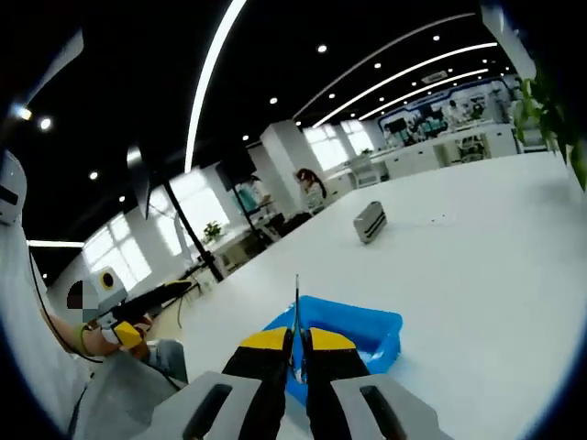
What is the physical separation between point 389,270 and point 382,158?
9.271 feet

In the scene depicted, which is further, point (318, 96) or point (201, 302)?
point (318, 96)

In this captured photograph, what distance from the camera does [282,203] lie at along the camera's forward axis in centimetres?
474.7

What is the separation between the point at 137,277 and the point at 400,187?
181.34 inches

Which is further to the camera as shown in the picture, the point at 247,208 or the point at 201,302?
the point at 247,208

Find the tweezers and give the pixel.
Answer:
(296,312)

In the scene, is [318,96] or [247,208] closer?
[247,208]

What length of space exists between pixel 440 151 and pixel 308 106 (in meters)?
3.115

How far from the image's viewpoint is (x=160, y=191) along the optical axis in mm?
3444

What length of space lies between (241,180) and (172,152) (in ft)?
7.627

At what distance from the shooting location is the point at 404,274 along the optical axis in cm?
28.2

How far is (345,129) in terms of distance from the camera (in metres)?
4.962

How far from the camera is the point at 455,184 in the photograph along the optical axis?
1.521ft

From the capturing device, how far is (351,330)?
0.725 ft

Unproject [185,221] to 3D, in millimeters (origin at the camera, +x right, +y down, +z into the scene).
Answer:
(-549, -65, 850)

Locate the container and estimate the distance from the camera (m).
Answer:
[390, 344], 0.138 m

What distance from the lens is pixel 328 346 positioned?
8.1 centimetres

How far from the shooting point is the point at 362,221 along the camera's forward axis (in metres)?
0.434

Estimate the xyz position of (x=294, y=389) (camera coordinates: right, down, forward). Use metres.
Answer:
(-0.001, 0.147, 0.141)
